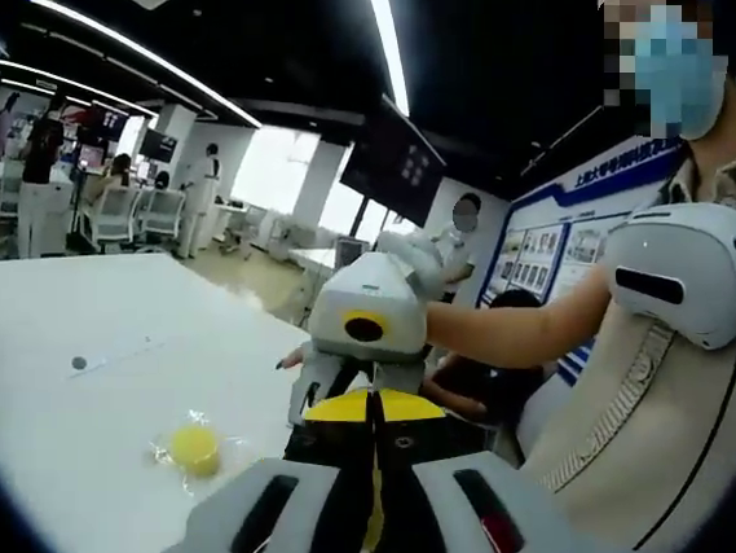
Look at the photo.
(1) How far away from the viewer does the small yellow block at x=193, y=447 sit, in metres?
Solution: 0.285
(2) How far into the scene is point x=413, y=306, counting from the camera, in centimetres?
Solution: 16.4
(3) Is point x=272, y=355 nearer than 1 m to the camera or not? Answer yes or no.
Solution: yes
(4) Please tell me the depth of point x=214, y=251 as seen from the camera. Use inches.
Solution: 161.5
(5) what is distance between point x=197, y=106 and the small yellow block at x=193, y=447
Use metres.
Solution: 6.869
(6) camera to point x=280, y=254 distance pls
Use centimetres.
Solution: 495.4
